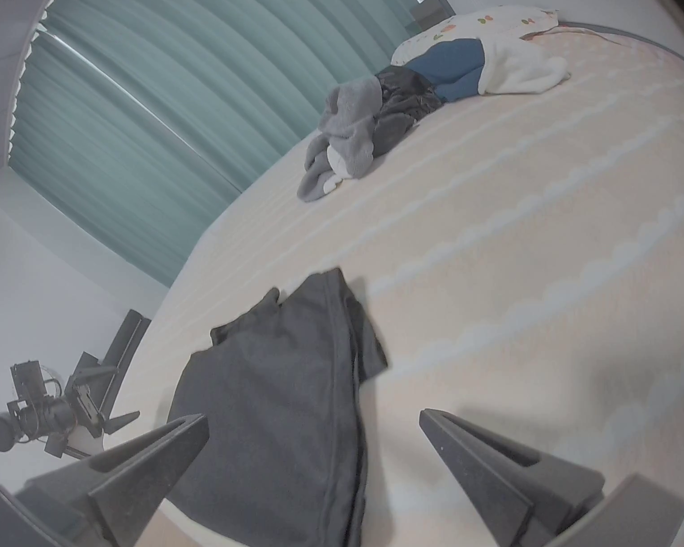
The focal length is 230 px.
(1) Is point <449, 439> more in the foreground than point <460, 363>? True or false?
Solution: true
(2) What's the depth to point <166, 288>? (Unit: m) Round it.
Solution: 2.26 m
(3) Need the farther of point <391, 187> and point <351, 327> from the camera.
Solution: point <391, 187>
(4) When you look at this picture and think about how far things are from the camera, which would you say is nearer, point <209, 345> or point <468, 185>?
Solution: point <468, 185>
